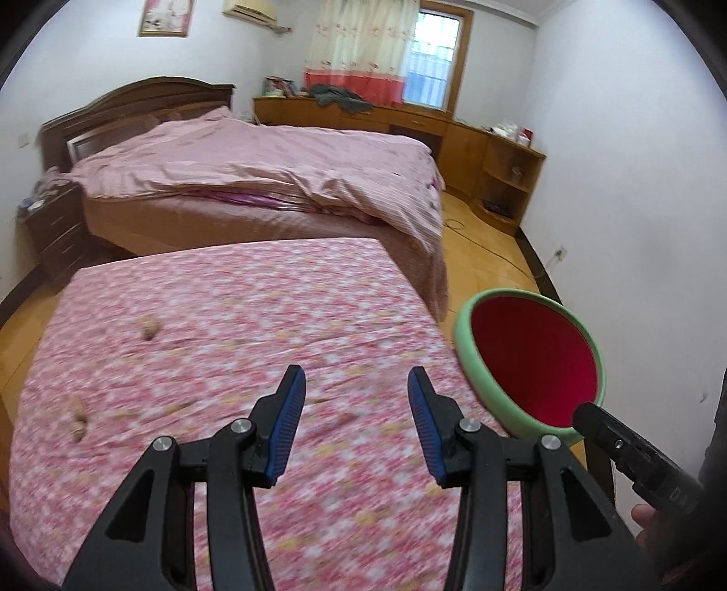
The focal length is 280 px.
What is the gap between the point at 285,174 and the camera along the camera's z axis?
0.80 m

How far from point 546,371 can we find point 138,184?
152.0 centimetres

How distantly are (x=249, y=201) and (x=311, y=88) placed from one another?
2800 mm

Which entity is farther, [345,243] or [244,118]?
[244,118]

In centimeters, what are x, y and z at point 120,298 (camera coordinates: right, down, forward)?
(-33.5, -0.2, 28.4)

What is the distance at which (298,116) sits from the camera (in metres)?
2.64

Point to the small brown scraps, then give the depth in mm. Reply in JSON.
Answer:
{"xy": [149, 327], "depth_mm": 250}

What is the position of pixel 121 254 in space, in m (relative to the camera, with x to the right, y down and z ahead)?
(-1.269, -0.244, 1.066)

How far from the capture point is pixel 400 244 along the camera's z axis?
74.9cm

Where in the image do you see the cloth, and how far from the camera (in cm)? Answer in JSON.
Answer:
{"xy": [236, 318], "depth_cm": 29.7}

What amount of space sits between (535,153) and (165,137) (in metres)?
2.79

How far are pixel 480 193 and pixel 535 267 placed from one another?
1098 millimetres

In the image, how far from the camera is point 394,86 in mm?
2463

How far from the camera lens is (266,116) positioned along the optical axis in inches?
105.68

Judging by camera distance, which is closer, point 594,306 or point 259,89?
point 594,306

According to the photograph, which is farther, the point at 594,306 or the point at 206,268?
the point at 594,306

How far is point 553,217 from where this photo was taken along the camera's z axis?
1.53m

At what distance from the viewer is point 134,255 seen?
1.01 meters

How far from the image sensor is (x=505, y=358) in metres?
0.46
